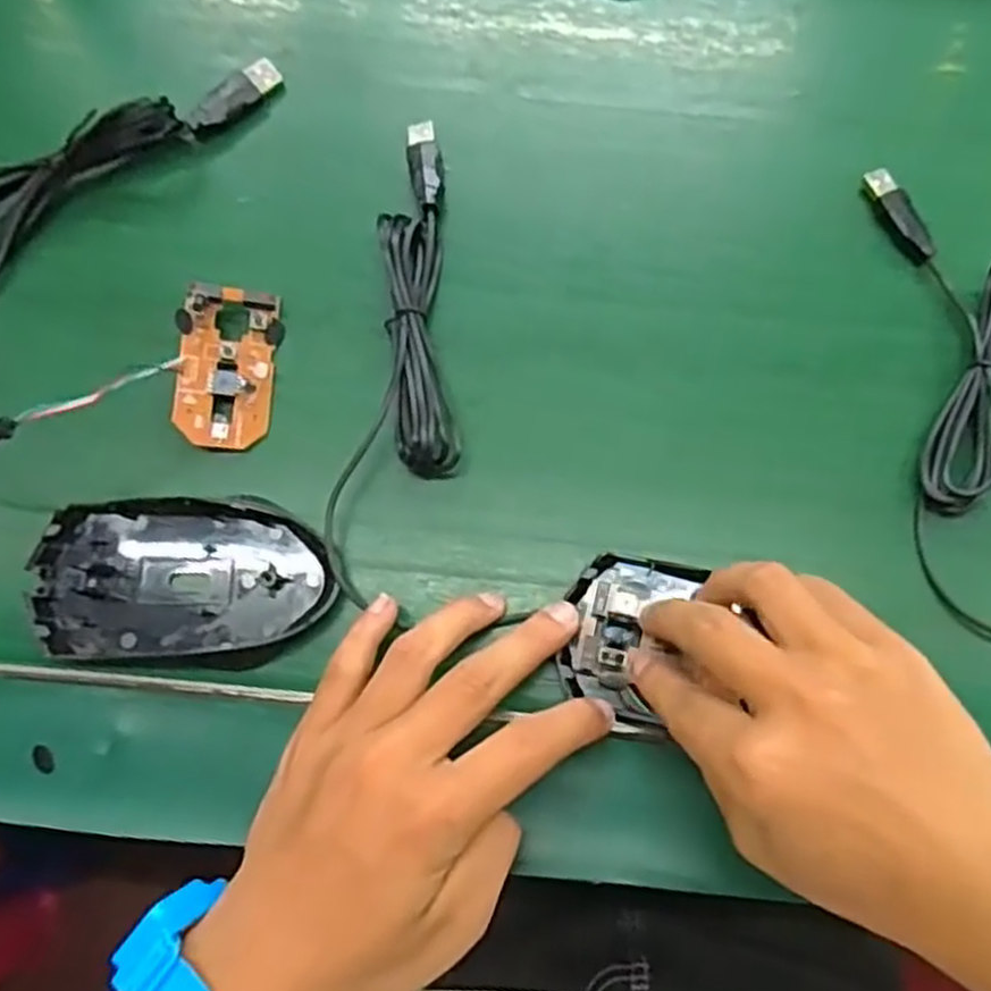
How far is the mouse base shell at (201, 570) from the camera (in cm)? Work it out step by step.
Edge pixels: (27, 572), (335, 574)
Real span: about 11.8 cm
Span in pixels = sqrt((335 - 27)^2 + (574 - 572)^2) = 308 px
Focal length: about 850 px
Depth = focal length * real span / span in pixels = 850 * 11.8 / 308 = 32.6 cm
